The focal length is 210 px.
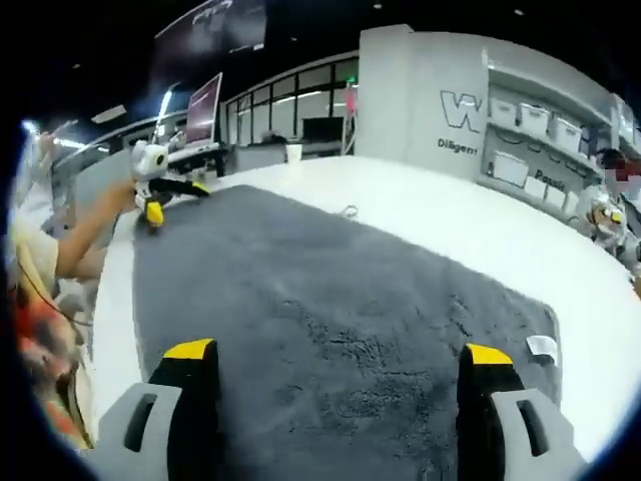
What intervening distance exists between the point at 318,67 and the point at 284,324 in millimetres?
4374

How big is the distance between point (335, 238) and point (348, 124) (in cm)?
270.9

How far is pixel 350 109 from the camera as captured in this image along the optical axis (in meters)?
2.286

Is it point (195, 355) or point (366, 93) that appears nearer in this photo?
point (195, 355)

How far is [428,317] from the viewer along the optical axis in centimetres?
15.7

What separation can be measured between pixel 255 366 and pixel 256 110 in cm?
564.4

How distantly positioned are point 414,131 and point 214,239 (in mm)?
2667

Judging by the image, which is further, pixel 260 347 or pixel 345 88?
pixel 345 88

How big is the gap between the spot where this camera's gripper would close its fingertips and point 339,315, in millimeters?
35

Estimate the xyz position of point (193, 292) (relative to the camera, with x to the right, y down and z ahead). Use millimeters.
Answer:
(-141, 44, 181)

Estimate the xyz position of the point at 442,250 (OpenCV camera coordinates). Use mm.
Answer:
(156, 1, 271)

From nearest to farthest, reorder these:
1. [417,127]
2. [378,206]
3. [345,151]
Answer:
[378,206] < [417,127] < [345,151]

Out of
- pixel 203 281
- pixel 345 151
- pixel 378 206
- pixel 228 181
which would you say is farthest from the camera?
pixel 345 151

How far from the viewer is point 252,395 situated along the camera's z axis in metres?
0.106

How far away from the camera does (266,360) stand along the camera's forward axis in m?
0.129

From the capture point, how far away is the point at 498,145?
62.92 inches

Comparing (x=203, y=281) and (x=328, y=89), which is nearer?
(x=203, y=281)

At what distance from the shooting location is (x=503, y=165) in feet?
4.669

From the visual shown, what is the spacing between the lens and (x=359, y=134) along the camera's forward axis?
250.9 centimetres

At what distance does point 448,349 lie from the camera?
131 millimetres

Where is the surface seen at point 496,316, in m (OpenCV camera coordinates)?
(0.158, 0.064, 0.151)

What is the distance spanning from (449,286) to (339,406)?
0.507 feet

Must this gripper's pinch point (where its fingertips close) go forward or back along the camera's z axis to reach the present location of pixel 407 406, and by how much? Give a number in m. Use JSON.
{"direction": "back", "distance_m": 0.028}

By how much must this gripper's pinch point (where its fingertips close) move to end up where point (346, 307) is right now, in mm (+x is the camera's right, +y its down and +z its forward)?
(1, -8, 41)

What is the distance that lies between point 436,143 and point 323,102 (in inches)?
90.05

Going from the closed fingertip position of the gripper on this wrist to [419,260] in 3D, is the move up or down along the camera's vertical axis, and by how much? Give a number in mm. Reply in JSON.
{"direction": "up", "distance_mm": 43}

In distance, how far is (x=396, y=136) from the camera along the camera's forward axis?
231.2cm
